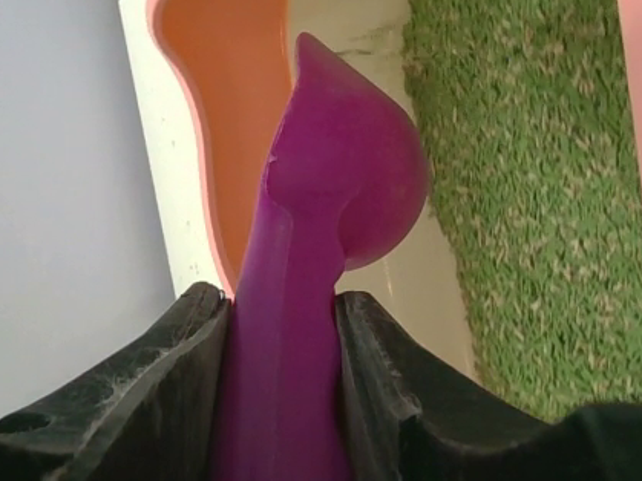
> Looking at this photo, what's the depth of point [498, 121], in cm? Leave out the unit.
32.5
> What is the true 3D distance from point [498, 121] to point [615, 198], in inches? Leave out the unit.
2.8
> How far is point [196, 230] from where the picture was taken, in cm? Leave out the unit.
78.7
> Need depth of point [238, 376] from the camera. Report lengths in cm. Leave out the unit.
12.7
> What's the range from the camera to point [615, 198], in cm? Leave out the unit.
28.1
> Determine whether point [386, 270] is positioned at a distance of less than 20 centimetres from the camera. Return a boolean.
false
